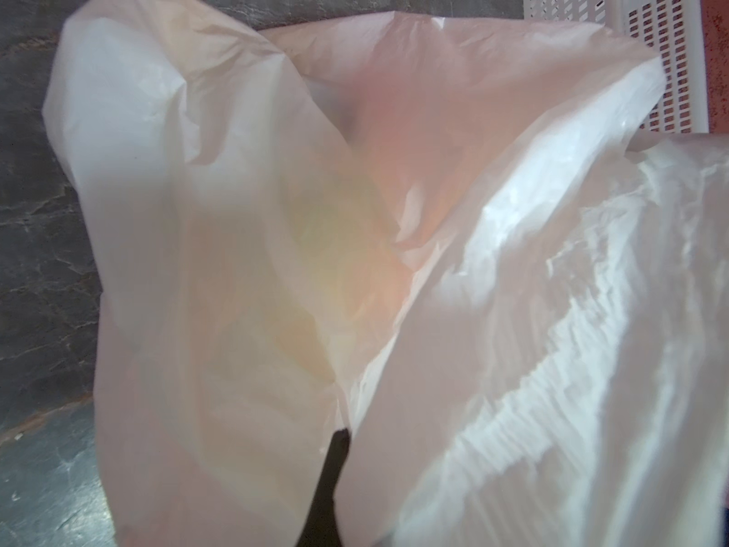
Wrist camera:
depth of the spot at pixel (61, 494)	14.0cm
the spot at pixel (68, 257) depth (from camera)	14.5cm
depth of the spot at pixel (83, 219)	14.9cm
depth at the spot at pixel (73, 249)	14.6cm
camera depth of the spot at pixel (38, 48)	14.2cm
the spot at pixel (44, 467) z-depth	13.7cm
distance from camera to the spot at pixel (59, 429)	14.1cm
